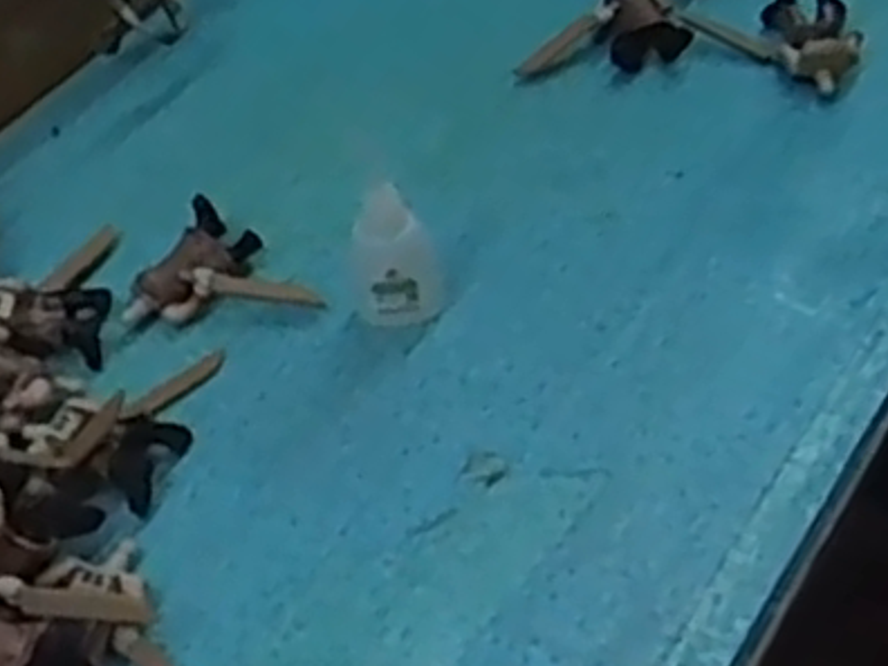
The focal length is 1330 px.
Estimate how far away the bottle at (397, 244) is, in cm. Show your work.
Edge pixels: (378, 181), (408, 327)
Actual size ≈ 5.6 cm
Size in the image = √((408 - 378)² + (327 - 181)²) = 149 px
Depth = focal length × actual size / size in the image = 1330 × 5.6 / 149 = 50.0 cm
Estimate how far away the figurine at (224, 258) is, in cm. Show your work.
Edge pixels: (126, 305), (324, 305)
Actual size ≈ 8.1 cm
Size in the image = 324 - 126 = 198 px
Depth = focal length × actual size / size in the image = 1330 × 8.1 / 198 = 54.4 cm
